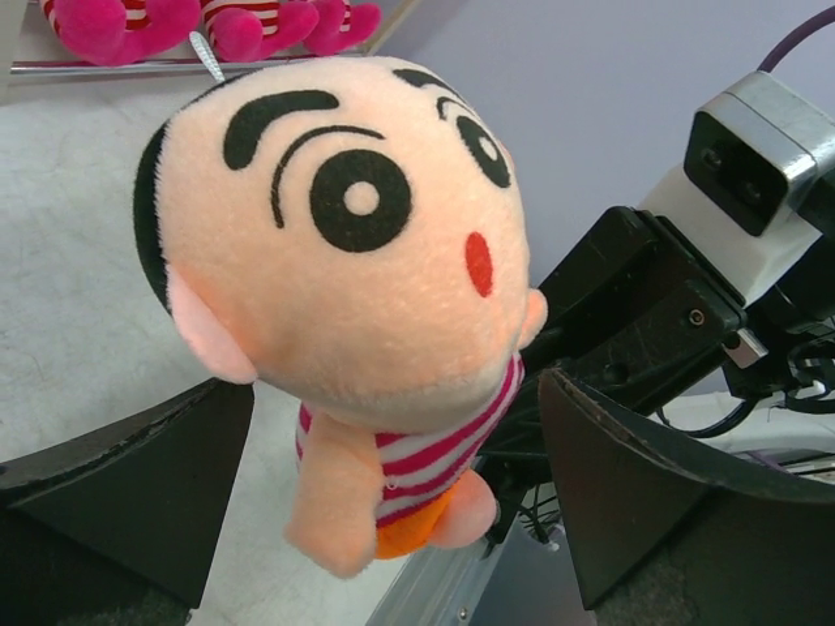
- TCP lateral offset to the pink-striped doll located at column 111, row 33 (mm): left: 203
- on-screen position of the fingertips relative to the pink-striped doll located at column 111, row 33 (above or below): below
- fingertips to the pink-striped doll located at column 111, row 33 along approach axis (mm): 280
